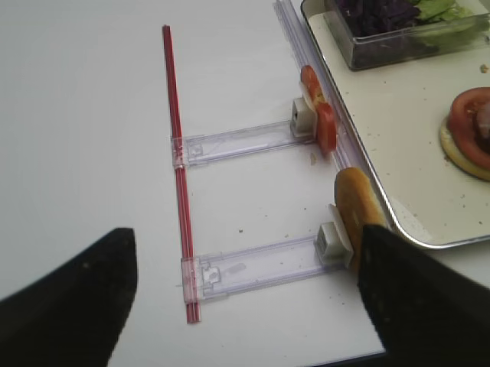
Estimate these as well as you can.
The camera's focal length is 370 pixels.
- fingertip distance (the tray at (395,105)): 13.9 in
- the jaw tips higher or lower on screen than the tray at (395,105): lower
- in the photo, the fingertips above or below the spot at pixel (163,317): above
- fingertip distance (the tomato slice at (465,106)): 13.5 in
